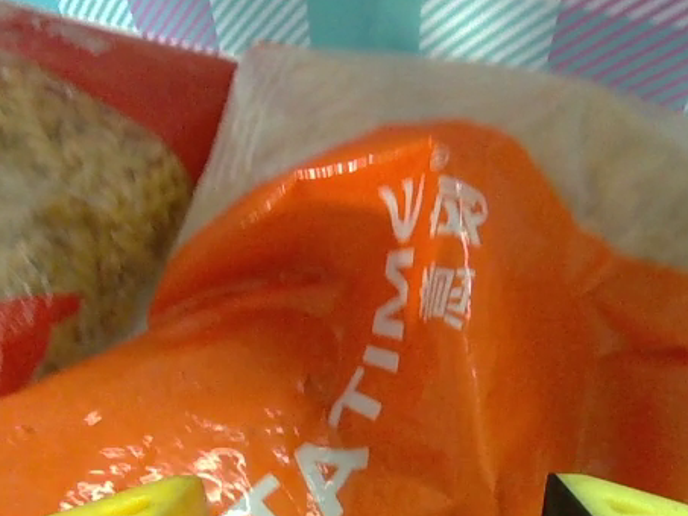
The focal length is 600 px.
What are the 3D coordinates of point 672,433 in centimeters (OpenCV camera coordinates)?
(6.3, 3.4, 11.1)

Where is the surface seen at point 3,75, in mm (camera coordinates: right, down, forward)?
(-109, -59, 197)

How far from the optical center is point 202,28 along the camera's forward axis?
1.621 feet

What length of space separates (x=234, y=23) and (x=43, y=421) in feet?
1.366

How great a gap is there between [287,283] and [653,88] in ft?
1.031

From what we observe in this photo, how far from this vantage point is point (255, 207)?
14.0 centimetres

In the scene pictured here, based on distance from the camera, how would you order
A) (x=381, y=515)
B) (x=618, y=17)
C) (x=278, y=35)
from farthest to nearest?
(x=278, y=35) → (x=618, y=17) → (x=381, y=515)

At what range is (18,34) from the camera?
209 mm

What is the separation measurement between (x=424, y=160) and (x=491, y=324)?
36 mm

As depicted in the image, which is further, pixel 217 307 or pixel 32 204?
pixel 32 204

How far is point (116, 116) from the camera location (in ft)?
0.655

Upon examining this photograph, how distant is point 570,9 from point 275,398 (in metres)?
0.325

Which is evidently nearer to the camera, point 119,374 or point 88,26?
point 119,374

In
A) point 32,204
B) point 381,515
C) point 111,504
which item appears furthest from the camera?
point 32,204

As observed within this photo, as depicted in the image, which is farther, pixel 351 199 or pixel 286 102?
pixel 286 102

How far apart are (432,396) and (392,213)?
0.129 ft

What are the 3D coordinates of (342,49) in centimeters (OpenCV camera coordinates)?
(-0.1, -15.3, 44.5)

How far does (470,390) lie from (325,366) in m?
0.037

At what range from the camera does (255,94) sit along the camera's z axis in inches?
7.29

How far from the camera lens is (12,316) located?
148 millimetres

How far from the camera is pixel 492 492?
0.094 m

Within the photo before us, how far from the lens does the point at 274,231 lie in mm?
140

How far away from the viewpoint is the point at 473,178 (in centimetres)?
12.0
